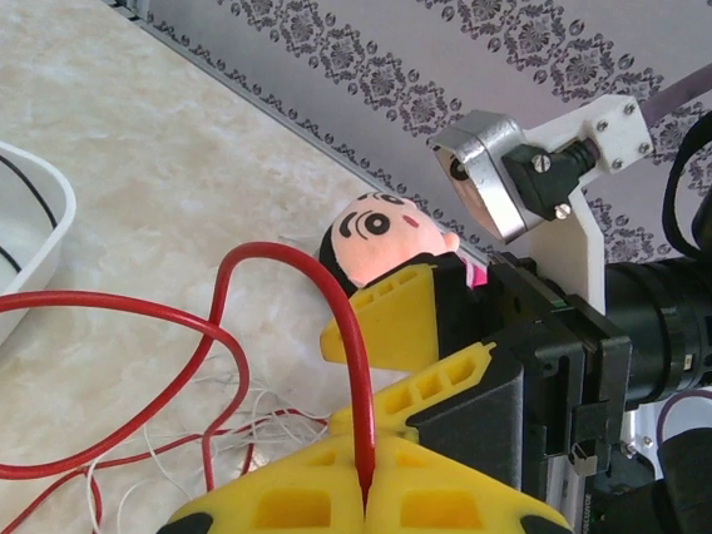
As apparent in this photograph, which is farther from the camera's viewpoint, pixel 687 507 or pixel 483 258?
pixel 483 258

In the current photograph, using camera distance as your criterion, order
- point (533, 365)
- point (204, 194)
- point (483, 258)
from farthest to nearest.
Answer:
1. point (483, 258)
2. point (204, 194)
3. point (533, 365)

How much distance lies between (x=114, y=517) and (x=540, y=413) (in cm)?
24.6

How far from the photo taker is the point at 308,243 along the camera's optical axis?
18.81 inches

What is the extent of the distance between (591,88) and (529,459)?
0.471 m

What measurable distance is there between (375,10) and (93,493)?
53.2 cm

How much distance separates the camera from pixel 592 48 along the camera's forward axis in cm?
49.3

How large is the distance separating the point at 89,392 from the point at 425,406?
25.2 cm

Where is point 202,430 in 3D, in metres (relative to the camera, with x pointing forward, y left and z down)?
(0.324, 0.102, 0.108)

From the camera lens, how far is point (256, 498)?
68 mm

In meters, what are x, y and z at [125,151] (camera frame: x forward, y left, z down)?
(0.455, 0.211, -0.106)

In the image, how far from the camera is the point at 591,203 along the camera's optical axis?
575 millimetres

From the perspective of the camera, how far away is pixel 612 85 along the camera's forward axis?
503mm

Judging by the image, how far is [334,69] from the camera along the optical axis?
2.023ft

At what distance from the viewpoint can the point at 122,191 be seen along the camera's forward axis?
1.393 ft

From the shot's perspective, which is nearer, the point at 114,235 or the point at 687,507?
the point at 687,507

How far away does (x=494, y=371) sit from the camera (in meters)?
0.148

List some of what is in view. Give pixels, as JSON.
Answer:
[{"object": "red cable", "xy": [226, 335]}]
